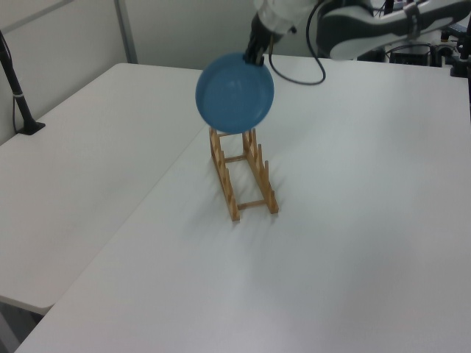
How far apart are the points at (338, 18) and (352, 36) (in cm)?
4.1
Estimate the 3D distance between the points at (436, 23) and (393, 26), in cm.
7.4
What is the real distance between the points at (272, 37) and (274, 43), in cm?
2.4
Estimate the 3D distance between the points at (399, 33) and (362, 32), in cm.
6.7
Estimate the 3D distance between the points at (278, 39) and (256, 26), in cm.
5.2
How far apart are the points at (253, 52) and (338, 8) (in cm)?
27.8
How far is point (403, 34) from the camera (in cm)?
78.0
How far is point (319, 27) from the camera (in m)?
0.81
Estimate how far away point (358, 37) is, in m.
0.77
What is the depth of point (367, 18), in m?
0.77
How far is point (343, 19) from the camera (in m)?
0.77
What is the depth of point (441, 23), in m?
0.77
